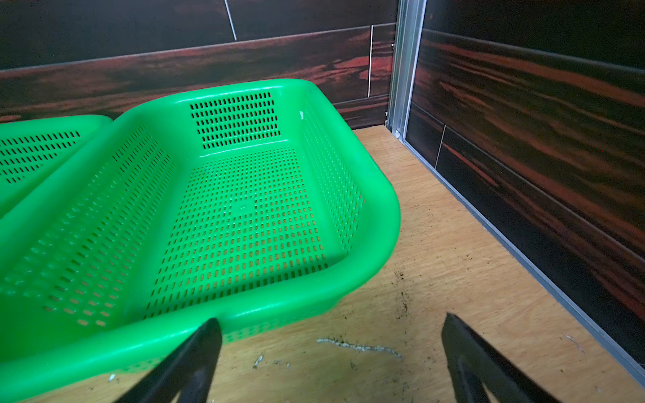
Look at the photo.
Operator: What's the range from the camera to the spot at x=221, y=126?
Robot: The depth is 38.0 centimeters.
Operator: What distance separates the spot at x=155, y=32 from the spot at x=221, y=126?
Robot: About 13.7 centimeters apart.
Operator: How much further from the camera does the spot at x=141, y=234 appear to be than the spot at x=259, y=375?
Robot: The spot at x=141, y=234 is farther by 7.5 centimeters.
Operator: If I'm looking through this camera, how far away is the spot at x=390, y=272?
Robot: Somewhere near 21.7 centimeters.
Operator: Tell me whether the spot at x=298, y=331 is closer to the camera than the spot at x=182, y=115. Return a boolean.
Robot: true
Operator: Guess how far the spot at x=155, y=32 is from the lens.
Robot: 31.4 centimeters.
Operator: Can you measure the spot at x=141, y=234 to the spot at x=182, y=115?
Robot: It comes to 19.8 centimeters.
